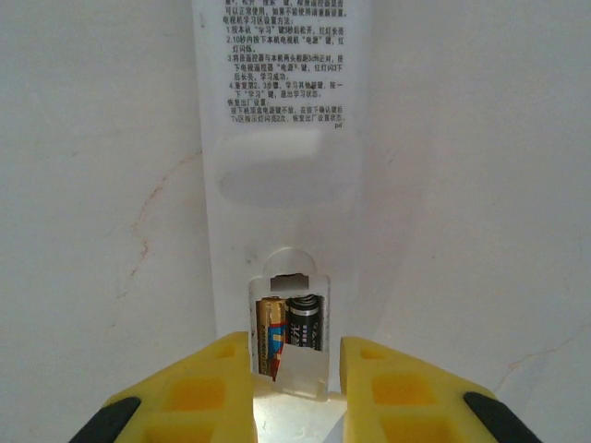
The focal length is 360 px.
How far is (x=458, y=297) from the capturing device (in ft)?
0.47

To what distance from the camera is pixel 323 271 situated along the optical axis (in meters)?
0.11

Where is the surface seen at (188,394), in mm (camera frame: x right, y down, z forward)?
(-21, 33, 69)

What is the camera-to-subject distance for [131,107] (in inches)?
4.37

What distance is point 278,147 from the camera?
0.334 ft

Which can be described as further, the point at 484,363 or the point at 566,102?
the point at 484,363

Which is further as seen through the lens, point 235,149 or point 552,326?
point 552,326

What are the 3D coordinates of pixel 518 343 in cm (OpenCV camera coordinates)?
(9.5, 5.2, 15.3)

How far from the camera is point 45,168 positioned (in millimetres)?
112

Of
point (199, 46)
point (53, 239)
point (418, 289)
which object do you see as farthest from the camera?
point (418, 289)

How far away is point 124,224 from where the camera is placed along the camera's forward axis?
119 mm

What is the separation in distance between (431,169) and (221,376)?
99 mm

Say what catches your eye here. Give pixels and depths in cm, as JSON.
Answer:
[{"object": "remote", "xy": [282, 138], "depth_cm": 10.1}]

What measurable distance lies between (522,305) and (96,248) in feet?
0.54

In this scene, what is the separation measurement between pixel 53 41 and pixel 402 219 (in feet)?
0.41

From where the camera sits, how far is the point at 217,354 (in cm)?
8.1

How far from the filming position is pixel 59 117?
0.357 feet

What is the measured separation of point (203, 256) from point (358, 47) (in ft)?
0.27
